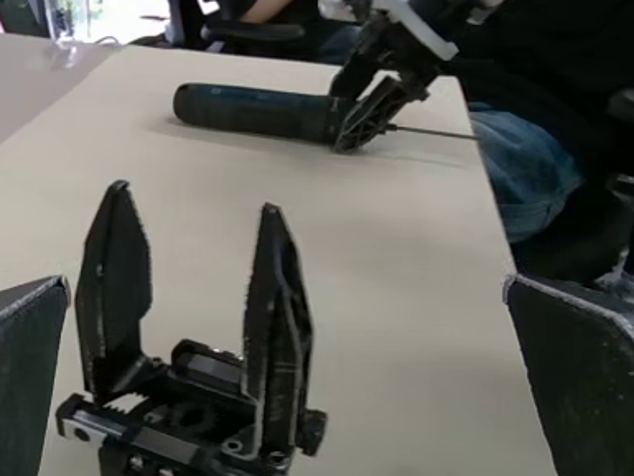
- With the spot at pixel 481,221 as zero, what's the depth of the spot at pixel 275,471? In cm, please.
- About -27.2 cm.
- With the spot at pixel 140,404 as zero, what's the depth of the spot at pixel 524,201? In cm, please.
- About 76.4 cm.
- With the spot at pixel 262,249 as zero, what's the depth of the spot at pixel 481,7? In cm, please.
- About 30.8 cm.
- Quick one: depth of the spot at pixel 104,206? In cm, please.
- About 17.4 cm.
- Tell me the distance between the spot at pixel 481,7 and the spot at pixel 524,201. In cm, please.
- About 54.7 cm.
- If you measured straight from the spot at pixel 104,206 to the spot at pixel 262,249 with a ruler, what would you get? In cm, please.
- About 4.5 cm.
